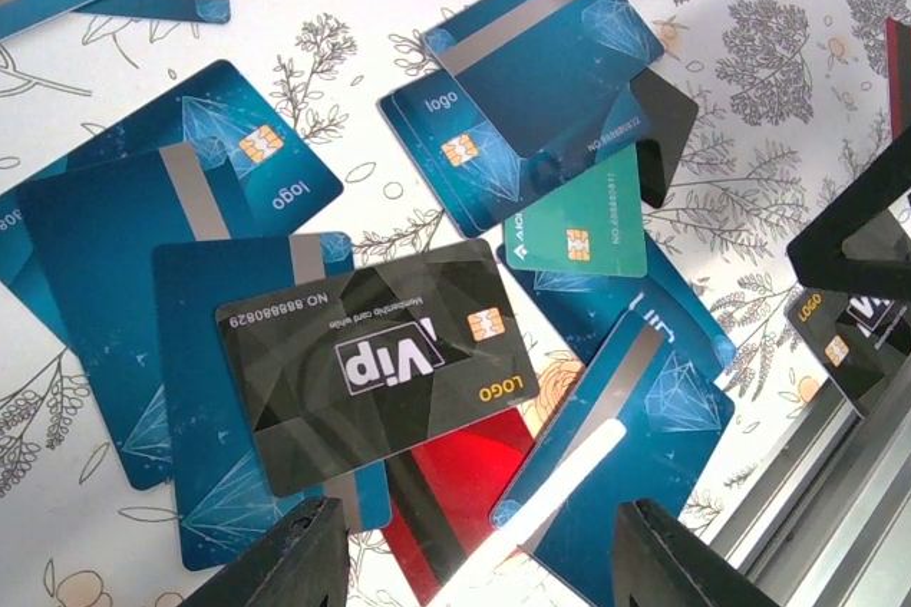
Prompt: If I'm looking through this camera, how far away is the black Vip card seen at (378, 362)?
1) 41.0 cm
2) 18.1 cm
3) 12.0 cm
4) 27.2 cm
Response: 2)

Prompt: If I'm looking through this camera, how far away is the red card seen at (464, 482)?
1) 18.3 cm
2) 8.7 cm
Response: 1)

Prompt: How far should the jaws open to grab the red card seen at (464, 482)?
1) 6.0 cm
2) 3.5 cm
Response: 2)

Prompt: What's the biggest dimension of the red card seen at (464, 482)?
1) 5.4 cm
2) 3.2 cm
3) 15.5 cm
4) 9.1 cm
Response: 1)

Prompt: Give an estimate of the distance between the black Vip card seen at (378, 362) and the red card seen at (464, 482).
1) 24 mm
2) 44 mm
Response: 2)

